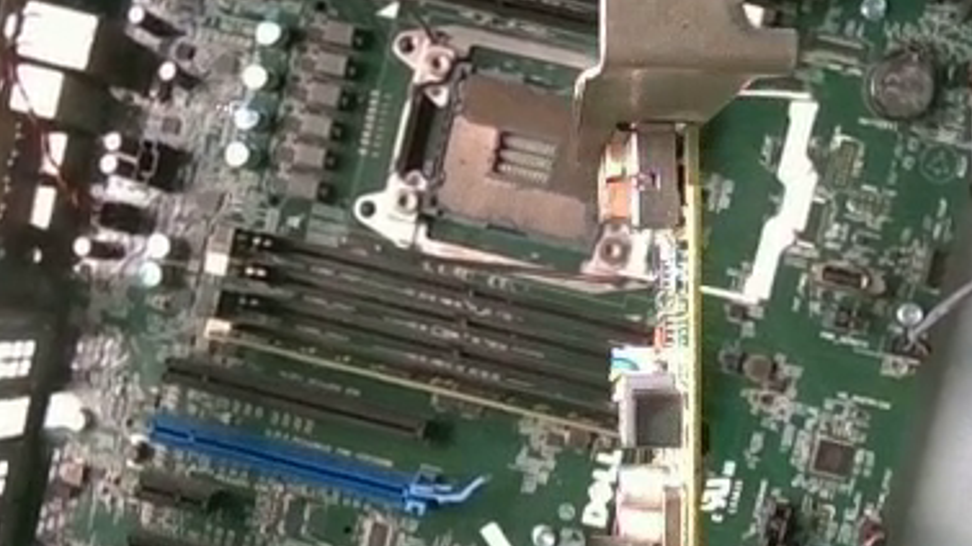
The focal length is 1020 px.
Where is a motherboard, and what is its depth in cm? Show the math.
Pixel: (411, 346)
Edges: (77, 288), (919, 375)
Apparent span = sqrt((919 - 77)**2 + (375 - 288)**2) = 846 px
True span ~ 28.5 cm
Distance = focal length * true span / apparent span = 1020 * 28.5 / 846 = 34.4 cm
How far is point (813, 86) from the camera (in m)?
0.332
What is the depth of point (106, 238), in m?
0.342
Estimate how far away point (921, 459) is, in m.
0.348
